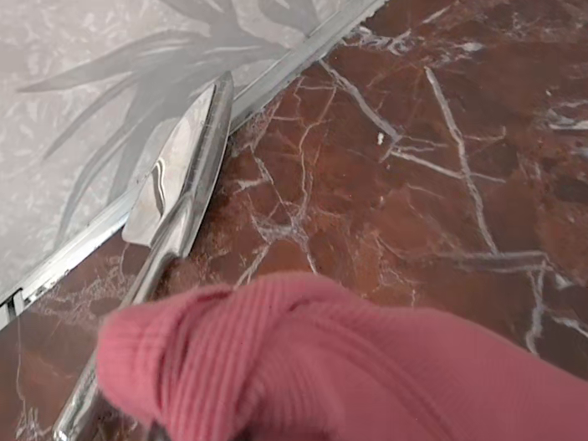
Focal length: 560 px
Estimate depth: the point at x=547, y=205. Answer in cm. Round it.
About 36 centimeters from the camera.

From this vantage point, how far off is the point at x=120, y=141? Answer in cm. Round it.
Its depth is about 52 centimeters.

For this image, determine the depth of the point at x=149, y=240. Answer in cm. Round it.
Its depth is about 44 centimeters.

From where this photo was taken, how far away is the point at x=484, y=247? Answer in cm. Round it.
That's 36 centimeters.

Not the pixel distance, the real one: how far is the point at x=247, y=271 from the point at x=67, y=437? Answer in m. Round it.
Best guess: 0.15 meters.

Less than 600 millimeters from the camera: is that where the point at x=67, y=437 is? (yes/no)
yes

